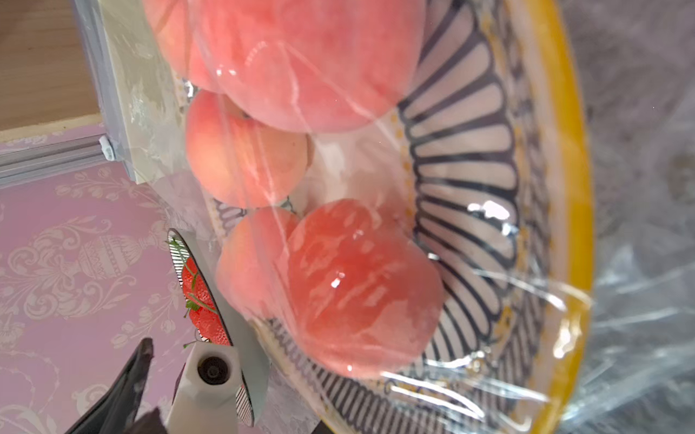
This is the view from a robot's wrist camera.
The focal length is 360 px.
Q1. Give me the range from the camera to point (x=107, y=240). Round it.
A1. That's 67 centimeters.

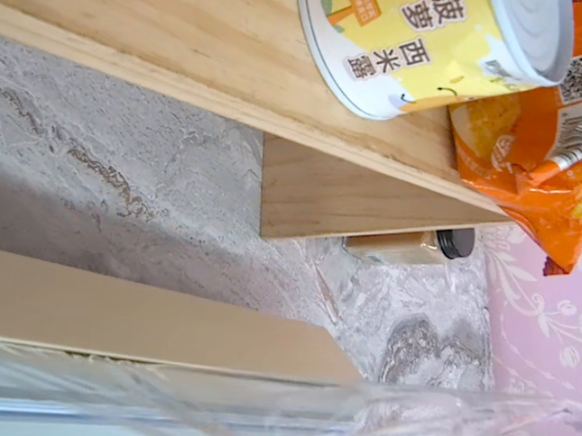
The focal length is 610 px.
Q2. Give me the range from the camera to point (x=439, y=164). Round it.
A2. That's 26 centimeters.

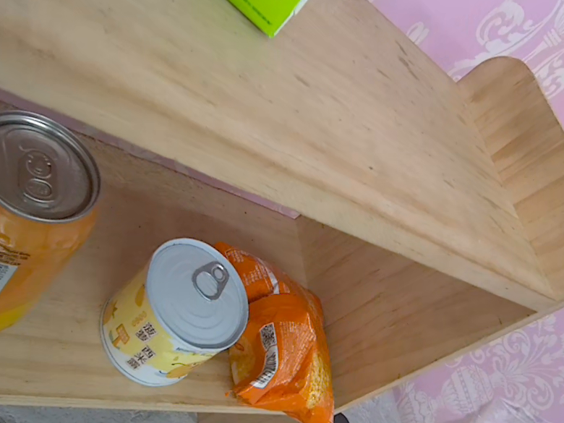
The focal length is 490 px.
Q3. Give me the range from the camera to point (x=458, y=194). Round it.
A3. That's 27 centimeters.

